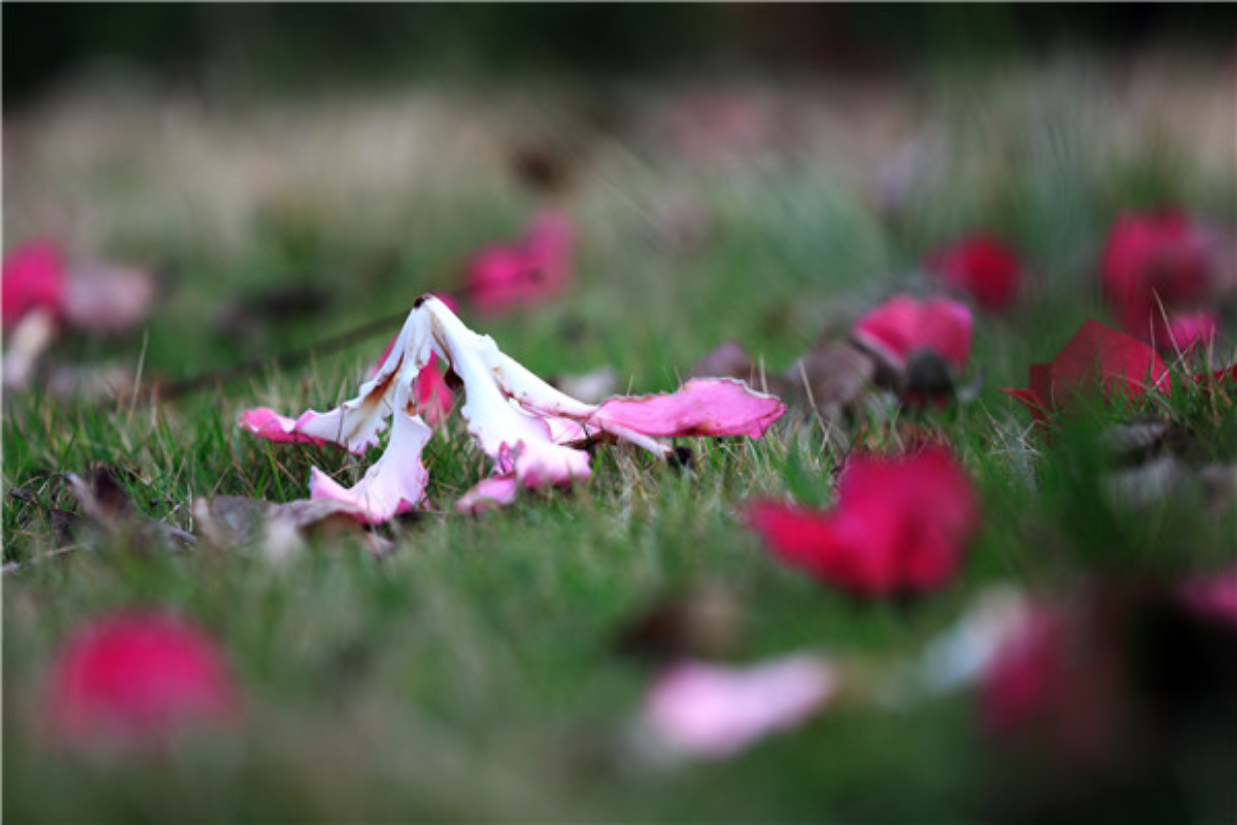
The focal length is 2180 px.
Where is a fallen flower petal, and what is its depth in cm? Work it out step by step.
Position in the image: (514, 411)
Edge pixels: (242, 415), (774, 419)
Size in pixels = sqrt((774 - 242)^2 + (419 - 415)^2) = 532 px
True size ≈ 11.8 cm
Distance = focal length * true size / size in pixels = 2180 * 11.8 / 532 = 48.4 cm
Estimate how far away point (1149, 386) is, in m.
0.500
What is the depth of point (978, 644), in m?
0.365
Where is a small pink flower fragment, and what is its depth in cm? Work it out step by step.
Position in the image: (881, 524)
Edge pixels: (770, 545), (978, 506)
Size in pixels = sqrt((978 - 770)^2 + (545 - 506)^2) = 212 px
True size ≈ 3.7 cm
Distance = focal length * true size / size in pixels = 2180 * 3.7 / 212 = 38.0 cm
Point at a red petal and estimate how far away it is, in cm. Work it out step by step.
Position in the image: (137, 681)
Edge pixels: (46, 694), (225, 671)
Size in pixels = sqrt((225 - 46)^2 + (694 - 671)^2) = 180 px
True size ≈ 2.9 cm
Distance = focal length * true size / size in pixels = 2180 * 2.9 / 180 = 35.1 cm
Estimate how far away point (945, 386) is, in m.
0.579
